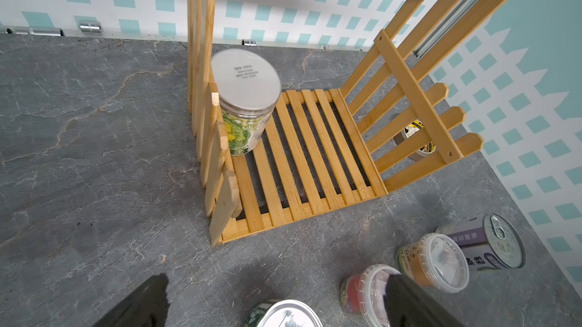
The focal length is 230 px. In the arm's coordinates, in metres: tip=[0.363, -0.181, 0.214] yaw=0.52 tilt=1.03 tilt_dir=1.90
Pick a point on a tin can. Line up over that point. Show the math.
Tin can: at (485, 237)
Spot straight below the gripper: (221, 299)
Error right in the picture ≈ 0.357 m
Error up in the picture ≈ 0.070 m
Picture right, in the arm's axes = (cos(yaw), sin(yaw)) = (cos(0.52), sin(0.52)) = (0.868, 0.497)
Picture up, in the arm's axes = (-sin(yaw), cos(yaw)) = (-0.497, 0.868)
Move = error right * picture right + error up * picture up = 0.357 * (0.868, 0.497) + 0.070 * (-0.497, 0.868) = (0.275, 0.238) m
Target = tip + move = (0.363, -0.181) + (0.275, 0.238) = (0.638, 0.057) m
Distance to move = sqrt(0.275^2 + 0.238^2) = 0.364 m
Lined up to begin with (within 0.02 m)? 0.364 >= 0.02, so no
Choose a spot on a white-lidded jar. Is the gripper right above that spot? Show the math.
White-lidded jar: at (247, 79)
Spot straight below the gripper: (221, 299)
Error right in the picture ≈ -0.007 m, ignoring height (the point only appears right of the landing spot because of the viewpoint)
Error up in the picture ≈ 0.197 m
Picture right, in the arm's axes = (cos(yaw), sin(yaw)) = (cos(0.52), sin(0.52)) = (0.868, 0.497)
Picture up, in the arm's axes = (-sin(yaw), cos(yaw)) = (-0.497, 0.868)
Move = error right * picture right + error up * picture up = -0.007 * (0.868, 0.497) + 0.197 * (-0.497, 0.868) = (-0.104, 0.168) m
Target = tip + move = (0.363, -0.181) + (-0.104, 0.168) = (0.259, -0.013) m
Distance to move = sqrt((-0.104)^2 + 0.168^2) = 0.198 m
Lined up (within 0.02 m)? 0.198 >= 0.02, so no
